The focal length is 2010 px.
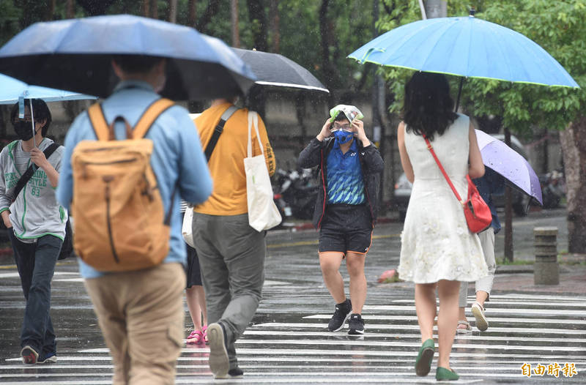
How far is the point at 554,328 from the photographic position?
1845 centimetres

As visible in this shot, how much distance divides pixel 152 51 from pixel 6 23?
4422 cm

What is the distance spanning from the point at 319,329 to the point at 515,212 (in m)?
47.4

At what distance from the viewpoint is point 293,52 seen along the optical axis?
69562 millimetres

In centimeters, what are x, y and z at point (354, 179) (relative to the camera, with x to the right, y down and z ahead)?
(54, -11, 1753)

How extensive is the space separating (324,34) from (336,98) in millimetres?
2281

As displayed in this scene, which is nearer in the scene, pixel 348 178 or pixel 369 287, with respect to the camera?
pixel 348 178

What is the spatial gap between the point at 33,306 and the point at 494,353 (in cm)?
352

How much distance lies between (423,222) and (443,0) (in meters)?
12.8

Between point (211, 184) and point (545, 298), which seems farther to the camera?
point (545, 298)

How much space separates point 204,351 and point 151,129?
753cm

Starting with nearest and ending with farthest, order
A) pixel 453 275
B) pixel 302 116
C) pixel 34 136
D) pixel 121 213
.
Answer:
pixel 121 213 < pixel 453 275 < pixel 34 136 < pixel 302 116

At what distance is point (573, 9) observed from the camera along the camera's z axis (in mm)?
28562

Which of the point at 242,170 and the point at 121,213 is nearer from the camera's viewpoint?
the point at 121,213

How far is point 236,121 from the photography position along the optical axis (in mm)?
13187

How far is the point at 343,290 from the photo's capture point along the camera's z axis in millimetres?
17844

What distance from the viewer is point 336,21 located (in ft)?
228

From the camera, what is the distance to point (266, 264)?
35.2m

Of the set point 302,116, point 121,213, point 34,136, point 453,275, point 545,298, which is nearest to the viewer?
point 121,213

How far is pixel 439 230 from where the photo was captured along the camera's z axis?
1245cm

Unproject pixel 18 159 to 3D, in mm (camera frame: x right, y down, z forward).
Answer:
(-2055, -250, 15086)

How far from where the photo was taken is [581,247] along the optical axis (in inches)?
1364

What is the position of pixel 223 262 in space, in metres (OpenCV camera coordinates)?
(-0.46, 0.46, 13.36)
